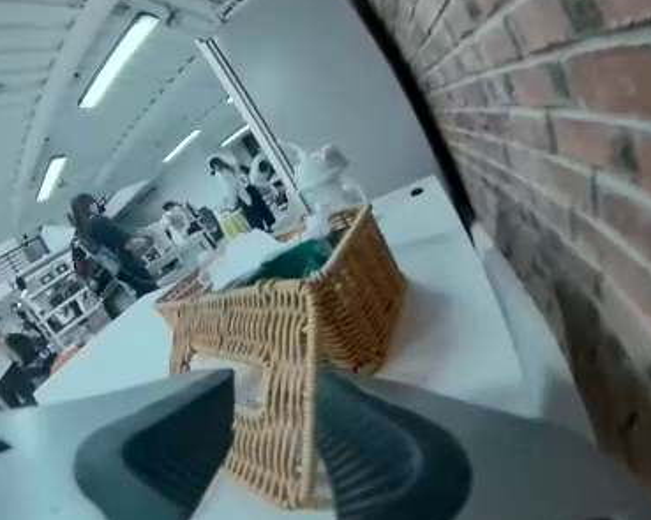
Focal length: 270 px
Prompt: Which is the more distant of the spot at x=443, y=383 and the spot at x=48, y=136?
Response: spot at x=48, y=136

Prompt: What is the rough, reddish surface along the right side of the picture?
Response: A brick wall

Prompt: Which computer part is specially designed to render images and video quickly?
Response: The graphics card (GPU)

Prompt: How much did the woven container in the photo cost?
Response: The photo doesn't show what it cost, so I can't tell.

Prompt: In terms of distance from the camera, by what margin does the spot at x=291, y=11 exceed the spot at x=270, y=312 (cm)? Just the number.
Response: 52.5

Prompt: Who's closer to the camera, the box at x=291, y=302 or the spot at x=284, y=166?
Response: box at x=291, y=302

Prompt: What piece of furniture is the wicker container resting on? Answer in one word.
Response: Table

